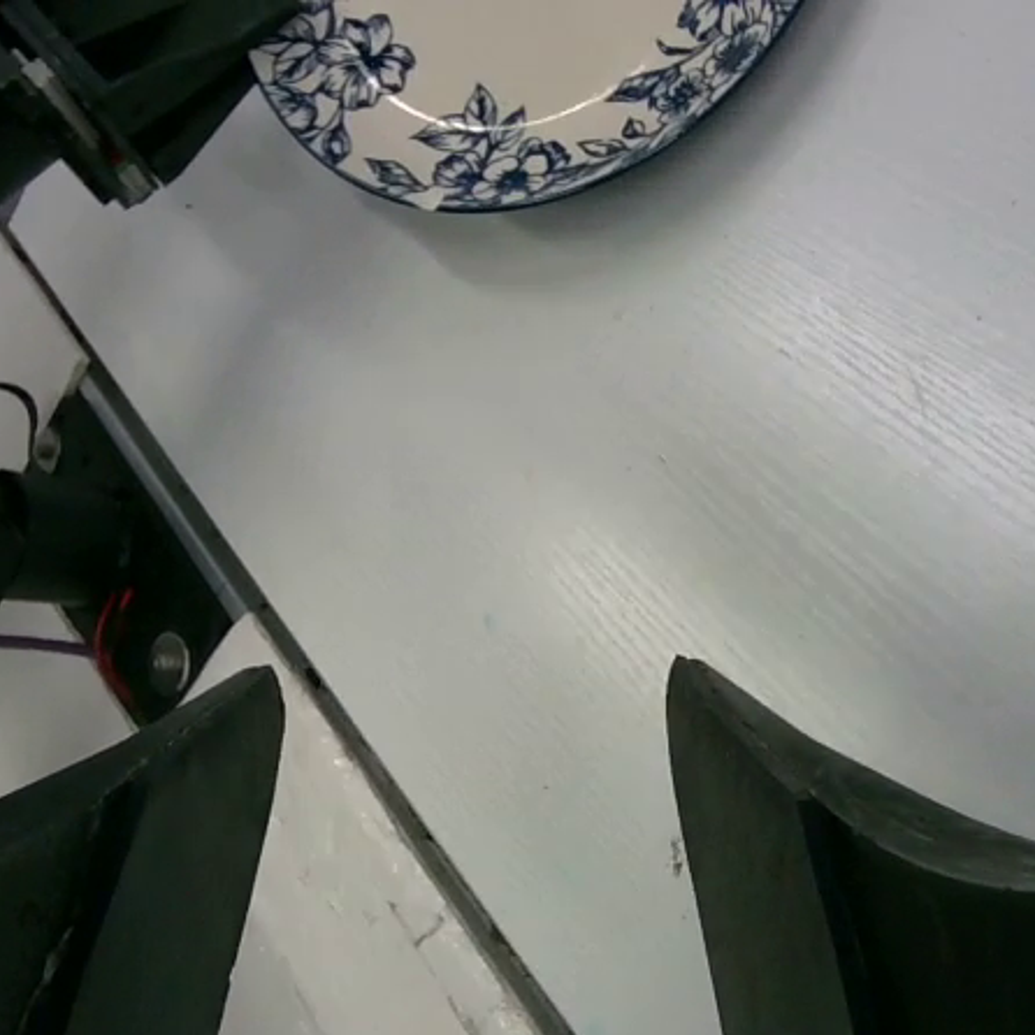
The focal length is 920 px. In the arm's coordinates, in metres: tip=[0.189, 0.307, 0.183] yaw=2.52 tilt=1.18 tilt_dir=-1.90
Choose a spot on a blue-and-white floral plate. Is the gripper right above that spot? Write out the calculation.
Blue-and-white floral plate: at (467, 105)
Going straight down, the gripper lands at: (790, 712)
Offset right in the image ≈ -0.081 m
Offset up in the image ≈ 0.213 m
Image right, in the arm's axes = (cos(yaw), sin(yaw)) = (cos(2.52), sin(2.52)) = (-0.813, 0.582)
Image up, in the arm's axes = (-sin(yaw), cos(yaw)) = (-0.582, -0.813)
Move = offset right · image right + offset up · image up = -0.081 · (-0.813, 0.582) + 0.213 · (-0.582, -0.813) = (-0.058, -0.220) m
New position = tip + move = (0.189, 0.307) + (-0.058, -0.220) = (0.131, 0.087) m
Length of the move = √((-0.058)² + (-0.220)²) = 0.228 m
Lined up (within 0.02 m)? 0.228 ≥ 0.02, so no
